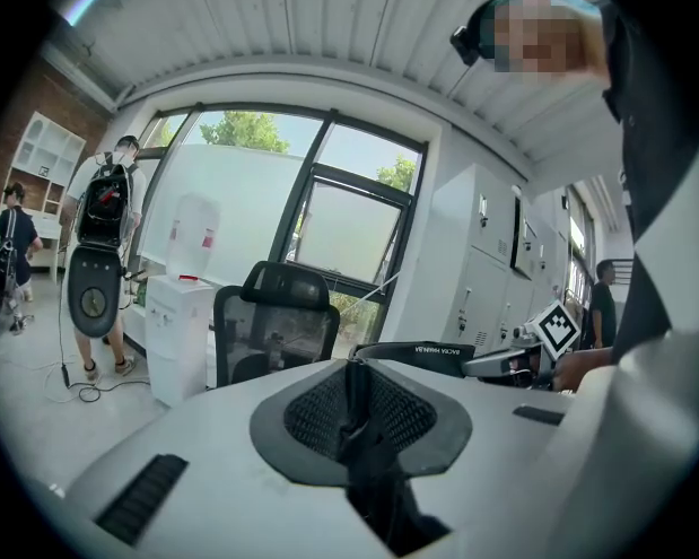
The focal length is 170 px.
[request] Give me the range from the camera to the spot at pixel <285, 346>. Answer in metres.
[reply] Maybe 0.605 m.
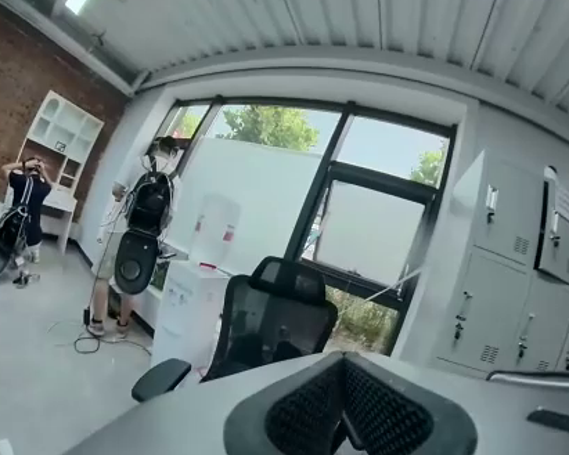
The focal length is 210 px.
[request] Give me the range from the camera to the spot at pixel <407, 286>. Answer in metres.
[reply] Maybe 1.179 m.
